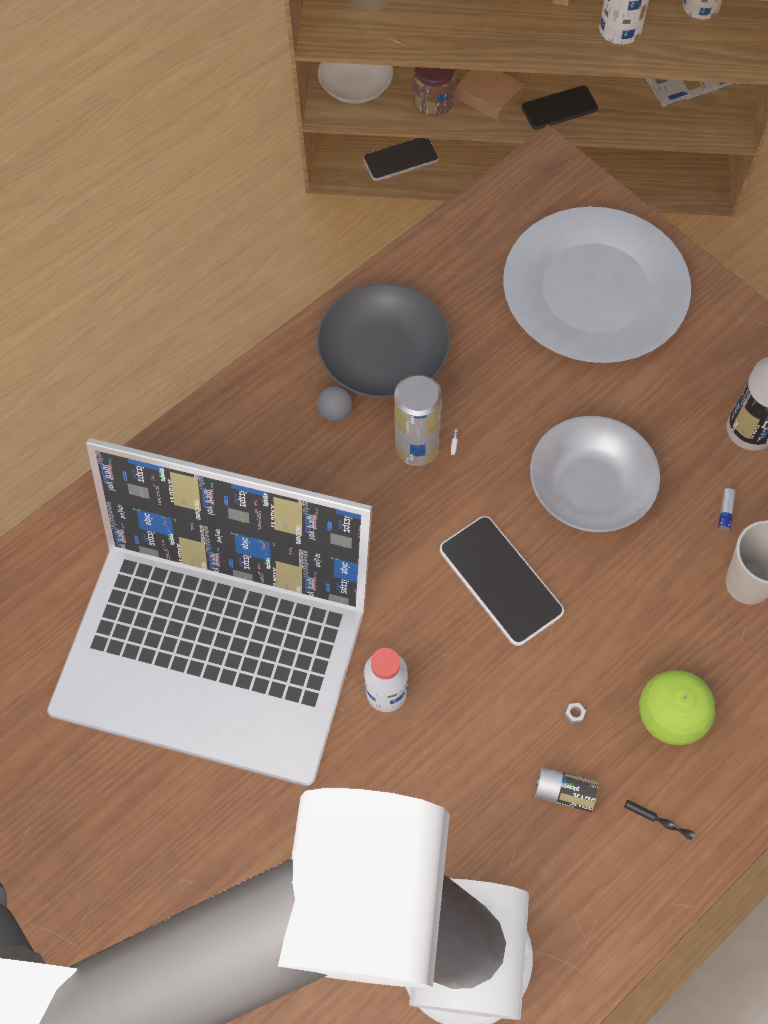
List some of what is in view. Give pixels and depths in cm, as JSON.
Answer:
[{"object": "can", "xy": [417, 419], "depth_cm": 134.2}, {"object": "bowl", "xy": [382, 338], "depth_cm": 152.4}]

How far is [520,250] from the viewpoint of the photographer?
5.134ft

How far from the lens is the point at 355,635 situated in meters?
1.356

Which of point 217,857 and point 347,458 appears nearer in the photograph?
point 217,857

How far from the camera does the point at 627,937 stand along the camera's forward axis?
1.232 m

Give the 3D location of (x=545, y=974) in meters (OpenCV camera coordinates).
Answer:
(0.163, 0.467, 1.219)

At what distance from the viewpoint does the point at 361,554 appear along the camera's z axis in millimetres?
1280

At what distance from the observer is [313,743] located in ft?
4.286

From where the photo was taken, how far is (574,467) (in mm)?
1446

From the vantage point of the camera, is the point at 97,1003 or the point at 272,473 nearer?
the point at 97,1003

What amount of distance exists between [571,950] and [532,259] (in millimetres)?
842

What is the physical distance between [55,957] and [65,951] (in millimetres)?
11

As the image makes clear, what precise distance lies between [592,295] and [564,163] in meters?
0.217

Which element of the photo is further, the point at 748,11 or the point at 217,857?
the point at 748,11

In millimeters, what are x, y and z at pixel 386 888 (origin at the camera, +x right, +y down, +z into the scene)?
(2, 234, 750)

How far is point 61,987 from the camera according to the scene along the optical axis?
800 mm

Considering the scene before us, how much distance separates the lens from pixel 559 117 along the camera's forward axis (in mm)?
2361

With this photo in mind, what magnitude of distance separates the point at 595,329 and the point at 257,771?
2.258ft
